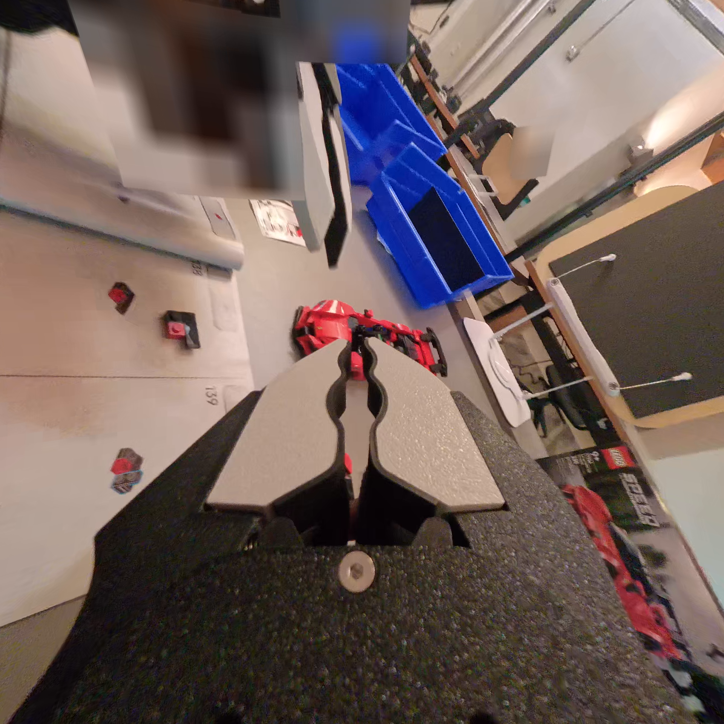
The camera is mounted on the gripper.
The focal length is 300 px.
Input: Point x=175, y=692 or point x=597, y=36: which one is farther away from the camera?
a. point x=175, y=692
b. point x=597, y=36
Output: b
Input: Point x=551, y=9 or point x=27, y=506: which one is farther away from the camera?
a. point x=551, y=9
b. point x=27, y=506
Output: a
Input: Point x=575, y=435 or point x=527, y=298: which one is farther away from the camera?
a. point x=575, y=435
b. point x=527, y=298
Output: a
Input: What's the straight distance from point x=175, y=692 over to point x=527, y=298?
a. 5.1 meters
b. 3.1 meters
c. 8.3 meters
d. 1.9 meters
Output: d
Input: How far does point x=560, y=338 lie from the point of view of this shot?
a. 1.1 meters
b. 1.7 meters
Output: b
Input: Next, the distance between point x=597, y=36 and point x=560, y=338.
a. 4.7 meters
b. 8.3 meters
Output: a
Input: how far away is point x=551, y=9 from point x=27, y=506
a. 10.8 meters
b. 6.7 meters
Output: b
